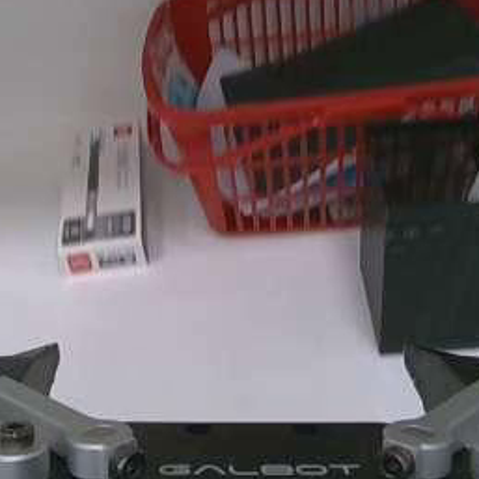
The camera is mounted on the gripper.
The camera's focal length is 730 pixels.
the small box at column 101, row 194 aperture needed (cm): 6
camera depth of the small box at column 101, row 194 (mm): 517
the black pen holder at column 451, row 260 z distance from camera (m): 0.36
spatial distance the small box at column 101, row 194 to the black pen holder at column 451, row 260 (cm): 25
